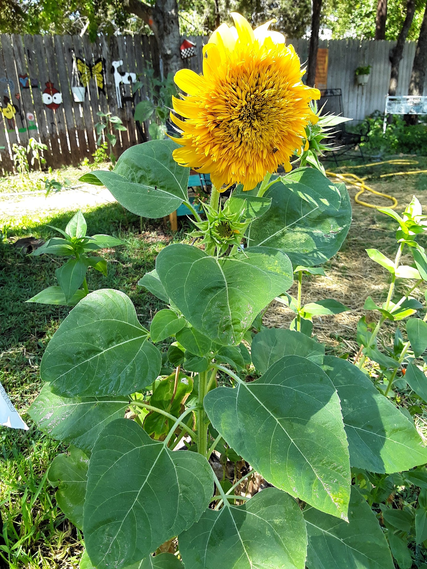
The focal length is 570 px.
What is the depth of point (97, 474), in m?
0.544
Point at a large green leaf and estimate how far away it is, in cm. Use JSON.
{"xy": [288, 430], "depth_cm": 53.2}
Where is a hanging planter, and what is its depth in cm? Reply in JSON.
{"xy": [77, 84], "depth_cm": 354.9}
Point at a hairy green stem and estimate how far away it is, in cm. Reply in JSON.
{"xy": [386, 306], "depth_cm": 88.6}
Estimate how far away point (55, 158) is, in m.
3.553
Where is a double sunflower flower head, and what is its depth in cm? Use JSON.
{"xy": [242, 107], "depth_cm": 49.7}
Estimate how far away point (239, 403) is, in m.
0.558
